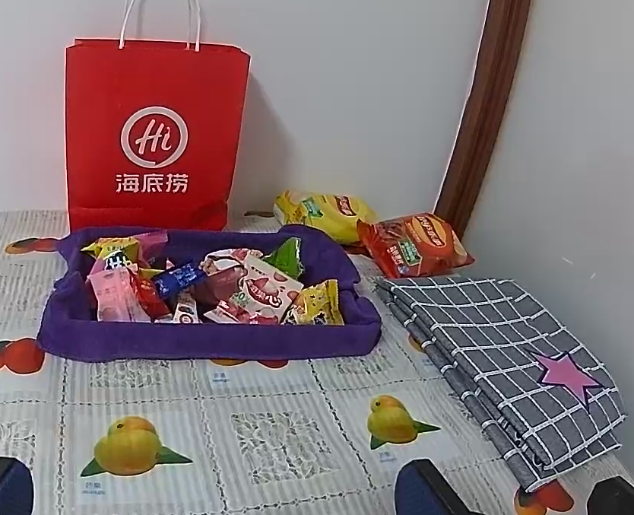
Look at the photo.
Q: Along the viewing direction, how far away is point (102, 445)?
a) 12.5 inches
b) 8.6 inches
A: a) 12.5 inches
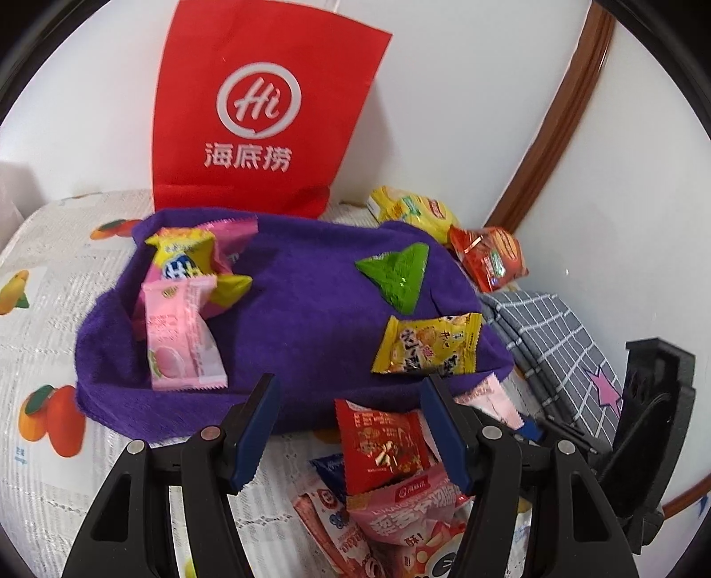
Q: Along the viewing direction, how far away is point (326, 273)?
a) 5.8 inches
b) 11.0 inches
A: b) 11.0 inches
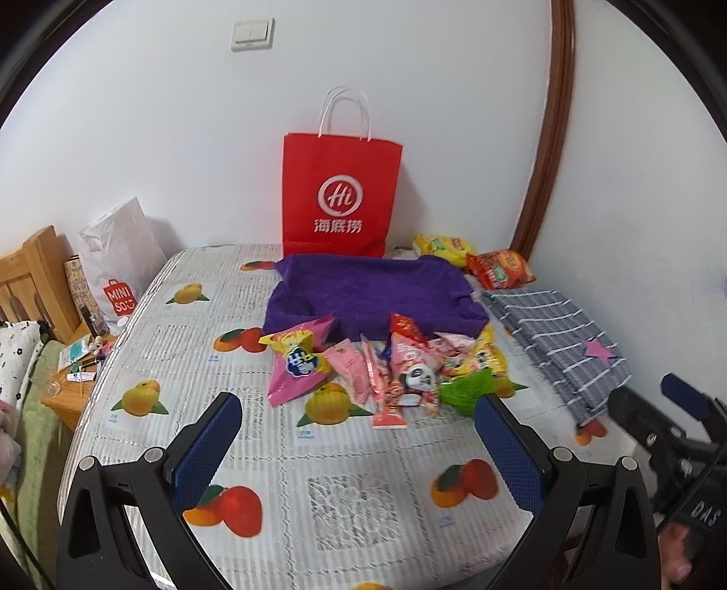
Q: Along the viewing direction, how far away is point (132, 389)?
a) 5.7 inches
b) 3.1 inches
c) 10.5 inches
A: c) 10.5 inches
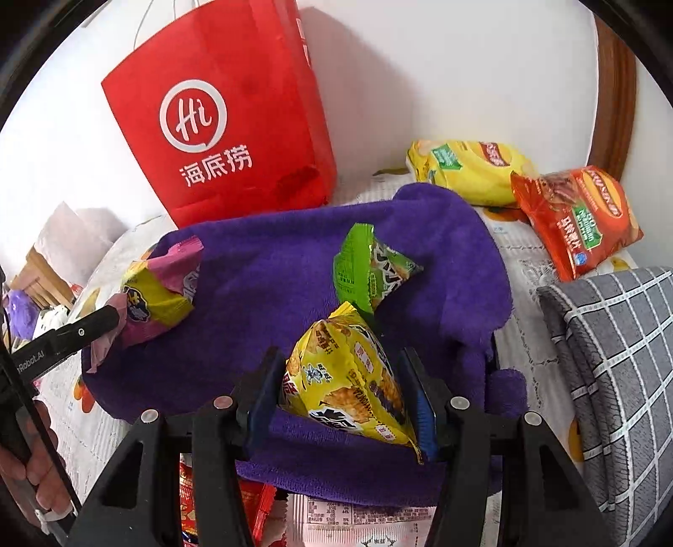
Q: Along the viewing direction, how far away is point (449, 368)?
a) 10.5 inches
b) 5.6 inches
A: b) 5.6 inches
